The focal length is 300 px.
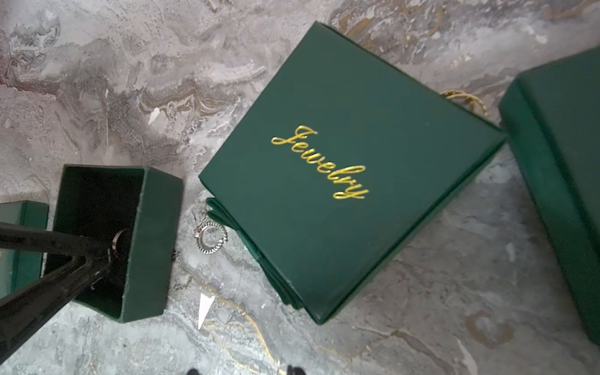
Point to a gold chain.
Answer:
[469, 98]

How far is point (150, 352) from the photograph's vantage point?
16.8cm

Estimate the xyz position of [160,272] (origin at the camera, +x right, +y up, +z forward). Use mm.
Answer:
(-85, -48, 166)

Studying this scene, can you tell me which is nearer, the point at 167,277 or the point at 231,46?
the point at 167,277

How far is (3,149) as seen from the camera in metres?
0.270

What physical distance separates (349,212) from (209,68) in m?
0.141

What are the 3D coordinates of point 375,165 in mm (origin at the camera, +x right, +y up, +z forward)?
(26, 7, 118)

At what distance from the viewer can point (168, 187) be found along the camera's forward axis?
16.9 cm

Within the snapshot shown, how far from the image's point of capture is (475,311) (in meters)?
0.130

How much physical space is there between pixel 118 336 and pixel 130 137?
0.440 ft

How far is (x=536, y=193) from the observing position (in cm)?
11.8

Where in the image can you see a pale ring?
[116,239]

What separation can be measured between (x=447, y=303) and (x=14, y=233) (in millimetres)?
187

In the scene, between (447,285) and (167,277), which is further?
(167,277)

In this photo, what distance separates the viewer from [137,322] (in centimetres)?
17.6

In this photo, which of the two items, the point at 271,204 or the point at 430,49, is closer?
the point at 271,204

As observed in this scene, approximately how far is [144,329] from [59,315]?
9.2 centimetres

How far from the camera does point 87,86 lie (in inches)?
9.49

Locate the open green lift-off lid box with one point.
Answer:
[156, 237]

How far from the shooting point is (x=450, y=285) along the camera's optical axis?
0.440 ft
